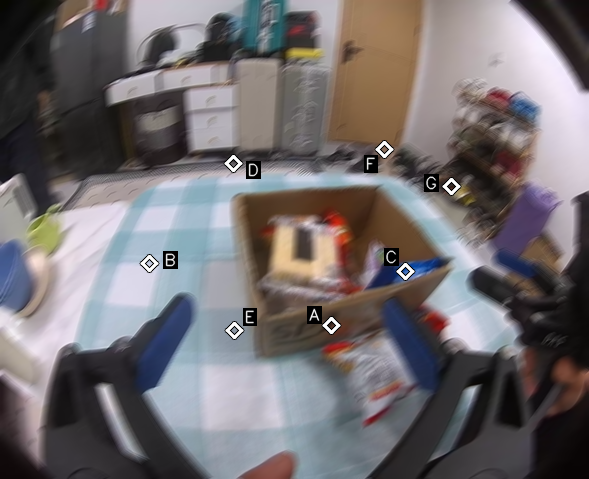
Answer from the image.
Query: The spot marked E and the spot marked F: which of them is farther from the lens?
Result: the spot marked F
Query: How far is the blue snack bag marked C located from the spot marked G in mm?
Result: 1645 millimetres
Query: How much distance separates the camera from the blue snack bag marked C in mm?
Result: 226 millimetres
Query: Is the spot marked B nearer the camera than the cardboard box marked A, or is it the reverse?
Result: the cardboard box marked A
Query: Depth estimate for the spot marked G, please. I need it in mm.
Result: 1370 millimetres
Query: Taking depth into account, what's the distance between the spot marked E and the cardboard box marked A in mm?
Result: 141 millimetres
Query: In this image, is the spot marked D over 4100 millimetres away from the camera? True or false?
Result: false
